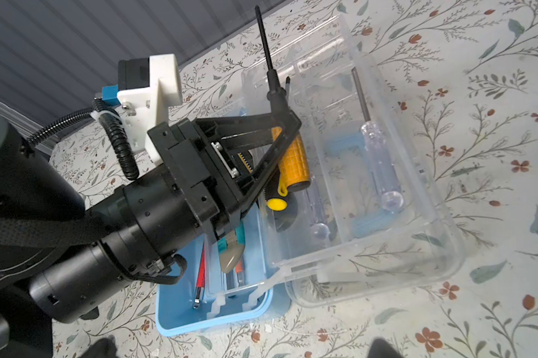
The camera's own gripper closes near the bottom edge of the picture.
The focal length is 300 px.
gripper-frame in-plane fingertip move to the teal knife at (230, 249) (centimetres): 1 left / 11 down
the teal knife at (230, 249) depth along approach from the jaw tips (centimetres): 19
